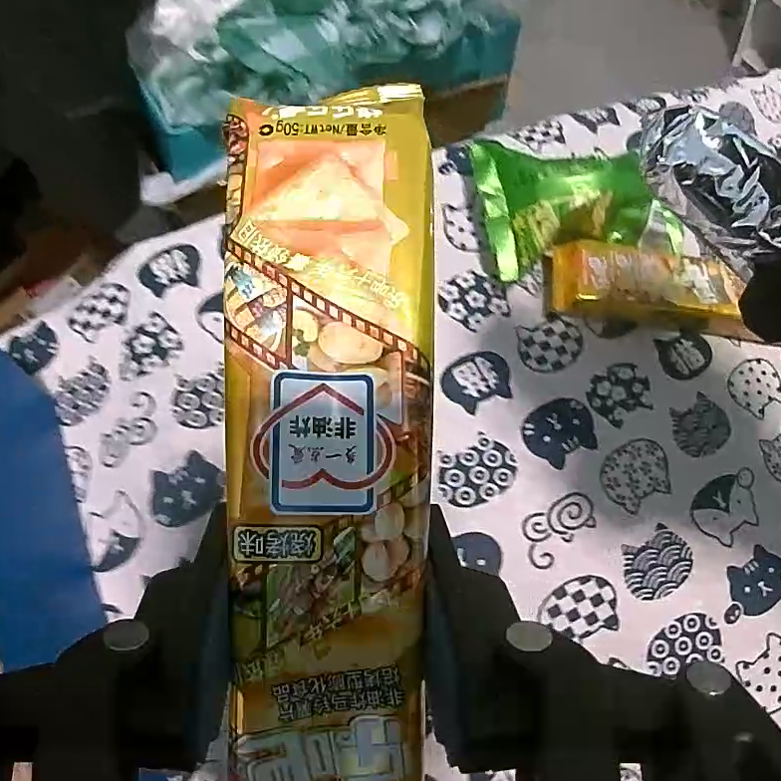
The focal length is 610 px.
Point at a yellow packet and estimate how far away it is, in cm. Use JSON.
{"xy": [328, 186], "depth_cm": 11.1}
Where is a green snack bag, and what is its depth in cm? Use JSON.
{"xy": [538, 204], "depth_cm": 30.7}
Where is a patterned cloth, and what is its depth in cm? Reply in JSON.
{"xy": [665, 497], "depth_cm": 27.5}
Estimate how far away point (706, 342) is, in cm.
31.5
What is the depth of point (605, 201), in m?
0.300
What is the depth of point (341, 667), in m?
0.091
